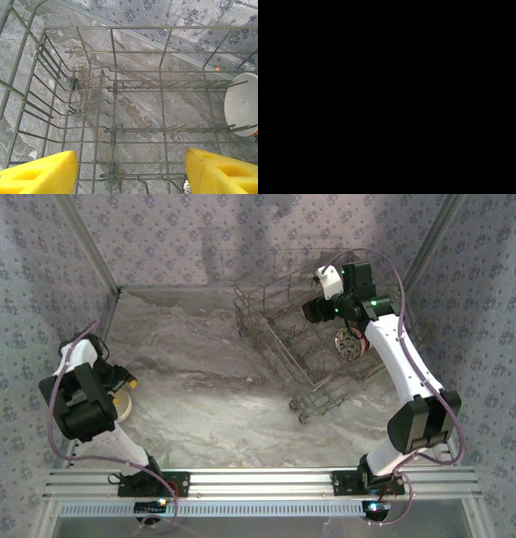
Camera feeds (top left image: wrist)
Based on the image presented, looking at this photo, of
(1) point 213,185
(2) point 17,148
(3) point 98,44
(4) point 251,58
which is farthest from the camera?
(3) point 98,44

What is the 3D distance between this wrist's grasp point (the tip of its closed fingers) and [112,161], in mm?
252

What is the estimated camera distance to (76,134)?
14.39 inches

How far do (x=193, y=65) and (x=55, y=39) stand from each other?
41.9 cm

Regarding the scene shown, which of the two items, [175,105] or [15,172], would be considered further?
[175,105]

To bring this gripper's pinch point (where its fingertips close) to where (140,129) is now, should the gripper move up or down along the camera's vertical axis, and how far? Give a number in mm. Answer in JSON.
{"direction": "down", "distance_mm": 40}

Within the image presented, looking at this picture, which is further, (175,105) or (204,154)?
(175,105)

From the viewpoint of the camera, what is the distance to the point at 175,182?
32.5 cm

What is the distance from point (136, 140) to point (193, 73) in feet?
0.793

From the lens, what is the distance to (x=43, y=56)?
0.269 metres

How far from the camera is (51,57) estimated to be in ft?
0.969

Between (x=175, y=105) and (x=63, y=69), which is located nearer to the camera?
(x=175, y=105)

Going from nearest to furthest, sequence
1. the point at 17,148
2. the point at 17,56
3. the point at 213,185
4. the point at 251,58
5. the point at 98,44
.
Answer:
the point at 213,185 < the point at 17,56 < the point at 17,148 < the point at 251,58 < the point at 98,44

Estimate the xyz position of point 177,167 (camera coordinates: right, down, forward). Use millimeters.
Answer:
(103, 152, 336)

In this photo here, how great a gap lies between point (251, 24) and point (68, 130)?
46.2 centimetres

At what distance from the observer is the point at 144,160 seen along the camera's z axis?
13.50 inches

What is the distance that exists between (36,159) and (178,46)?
474mm

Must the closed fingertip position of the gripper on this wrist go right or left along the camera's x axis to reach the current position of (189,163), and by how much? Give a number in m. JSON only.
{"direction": "right", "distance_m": 0.033}

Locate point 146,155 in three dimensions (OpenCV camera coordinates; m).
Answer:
(0.038, 0.129, 0.347)

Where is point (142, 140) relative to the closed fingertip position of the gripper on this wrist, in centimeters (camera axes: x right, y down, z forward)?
(2.9, 6.3, 26.7)

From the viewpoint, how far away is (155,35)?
0.486m

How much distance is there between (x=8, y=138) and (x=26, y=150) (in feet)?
0.182

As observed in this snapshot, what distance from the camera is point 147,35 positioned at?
502mm

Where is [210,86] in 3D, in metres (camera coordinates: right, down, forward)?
(0.214, -0.027, 0.413)

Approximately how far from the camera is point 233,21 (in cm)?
33.8

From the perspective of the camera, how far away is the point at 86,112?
15.18 inches

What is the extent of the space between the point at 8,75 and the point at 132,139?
0.382 metres
